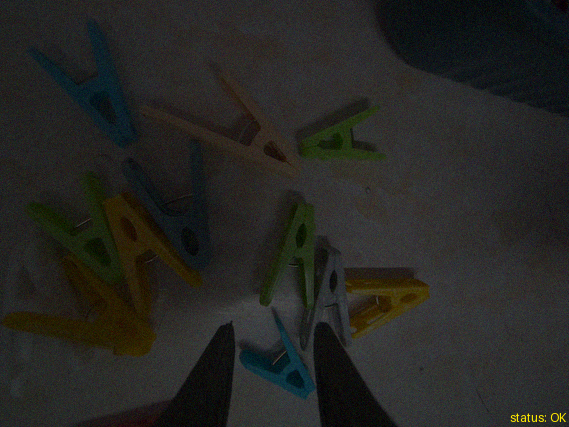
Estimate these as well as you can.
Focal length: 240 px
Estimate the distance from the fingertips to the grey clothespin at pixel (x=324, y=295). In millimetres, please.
47
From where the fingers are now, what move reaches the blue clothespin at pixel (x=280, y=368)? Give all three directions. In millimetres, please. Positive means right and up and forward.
(+6, -48, +19)
